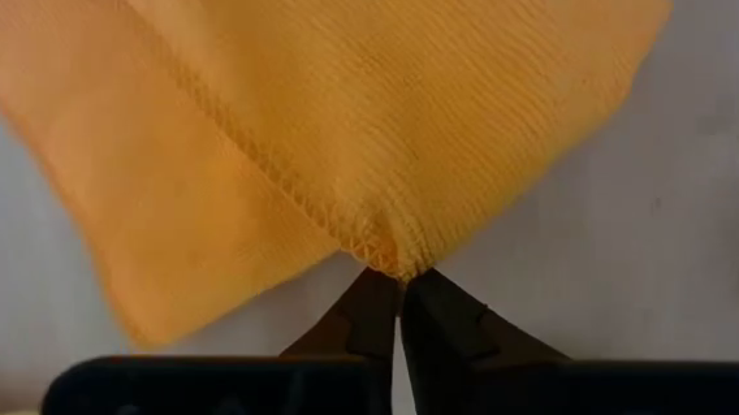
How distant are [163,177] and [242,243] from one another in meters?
0.030

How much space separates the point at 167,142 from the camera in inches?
4.70

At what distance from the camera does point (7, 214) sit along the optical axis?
135mm

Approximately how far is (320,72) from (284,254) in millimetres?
50

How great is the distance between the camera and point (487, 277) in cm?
12.6

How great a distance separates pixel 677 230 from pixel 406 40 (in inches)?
3.72

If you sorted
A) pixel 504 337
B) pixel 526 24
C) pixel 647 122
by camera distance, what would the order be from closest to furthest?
pixel 504 337, pixel 526 24, pixel 647 122

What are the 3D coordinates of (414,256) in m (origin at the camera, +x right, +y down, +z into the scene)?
(0.011, 0.012, 0.100)

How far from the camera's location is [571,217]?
4.85 inches

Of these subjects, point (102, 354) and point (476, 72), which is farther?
point (102, 354)

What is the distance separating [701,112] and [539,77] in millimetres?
57

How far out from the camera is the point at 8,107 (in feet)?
0.406

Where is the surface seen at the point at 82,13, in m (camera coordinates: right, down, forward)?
(-0.084, -0.057, 0.121)

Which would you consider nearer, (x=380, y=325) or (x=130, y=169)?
(x=380, y=325)

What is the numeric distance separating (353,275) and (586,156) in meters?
0.076

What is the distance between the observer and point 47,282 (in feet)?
0.447

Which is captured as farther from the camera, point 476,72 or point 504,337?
point 476,72

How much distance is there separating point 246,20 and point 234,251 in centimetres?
6.3

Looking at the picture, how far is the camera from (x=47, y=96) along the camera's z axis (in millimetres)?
123

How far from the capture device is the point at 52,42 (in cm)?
12.2

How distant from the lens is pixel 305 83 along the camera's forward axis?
0.108 metres

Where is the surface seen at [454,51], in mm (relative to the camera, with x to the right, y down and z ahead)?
(21, -38, 102)

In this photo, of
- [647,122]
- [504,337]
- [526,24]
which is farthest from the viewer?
[647,122]
